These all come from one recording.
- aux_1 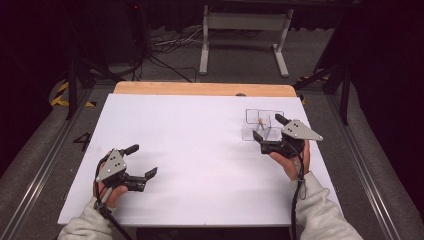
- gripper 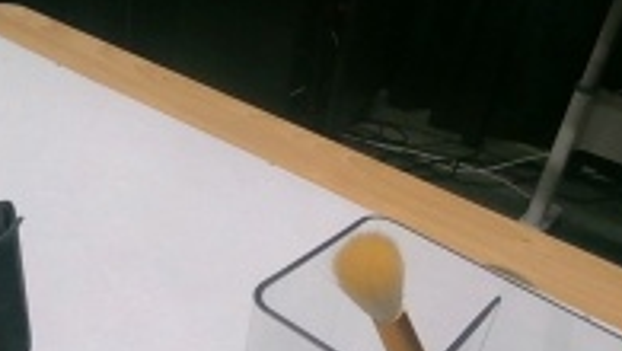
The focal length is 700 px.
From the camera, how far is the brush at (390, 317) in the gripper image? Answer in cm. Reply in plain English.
The camera is separated from the brush at (390, 317) in the gripper image by 12.9 cm.

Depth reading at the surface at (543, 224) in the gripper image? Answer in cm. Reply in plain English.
From the lens, the surface at (543, 224) in the gripper image is about 176.5 cm away.

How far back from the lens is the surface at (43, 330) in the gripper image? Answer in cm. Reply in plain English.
The camera's distance to the surface at (43, 330) in the gripper image comes out to 28.1 cm.

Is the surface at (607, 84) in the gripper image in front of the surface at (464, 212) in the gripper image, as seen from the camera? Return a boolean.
false

